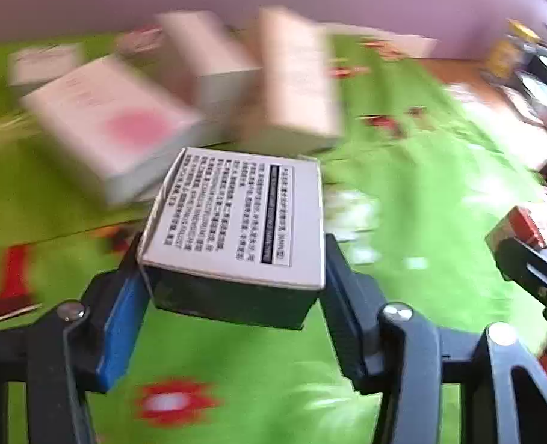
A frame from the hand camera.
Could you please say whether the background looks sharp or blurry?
It looks blurry.
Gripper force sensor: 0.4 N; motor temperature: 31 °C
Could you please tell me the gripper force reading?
0.4 N
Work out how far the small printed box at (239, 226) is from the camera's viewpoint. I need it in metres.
The z-distance from the camera to the small printed box at (239, 226) is 0.104 m.
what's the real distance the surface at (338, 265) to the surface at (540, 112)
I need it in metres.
The distance separating the surface at (338, 265) and the surface at (540, 112) is roughly 0.797 m.
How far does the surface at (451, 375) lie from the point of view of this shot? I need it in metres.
The picture puts the surface at (451, 375) at a depth of 0.074 m.
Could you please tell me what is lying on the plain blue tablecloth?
The cloth is green with red flowers, not plain blue; several boxes are on it.
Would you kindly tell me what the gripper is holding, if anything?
A small box with printed text.
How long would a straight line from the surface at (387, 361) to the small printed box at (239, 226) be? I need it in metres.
The surface at (387, 361) and the small printed box at (239, 226) are 0.054 m apart.
